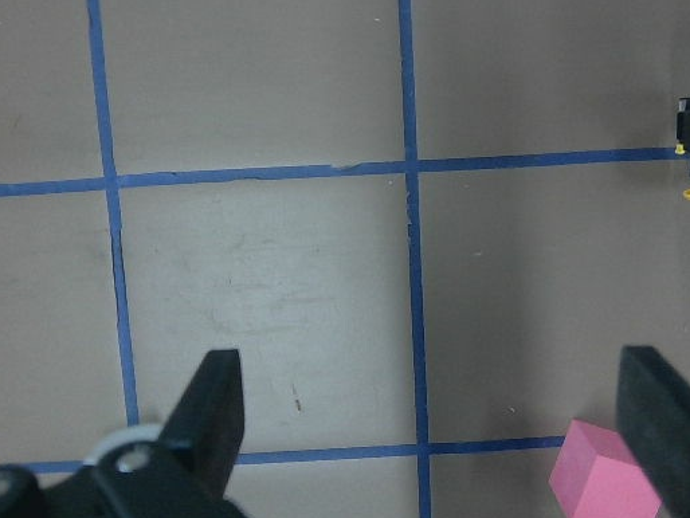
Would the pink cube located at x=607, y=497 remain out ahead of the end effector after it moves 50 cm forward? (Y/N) N
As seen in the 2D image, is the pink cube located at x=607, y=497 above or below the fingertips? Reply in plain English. The pink cube located at x=607, y=497 appears below the fingertips in the 2D image.
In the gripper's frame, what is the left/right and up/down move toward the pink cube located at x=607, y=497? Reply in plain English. That's 14.7 cm right and 23.2 cm down.
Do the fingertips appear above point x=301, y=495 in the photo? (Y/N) Y.
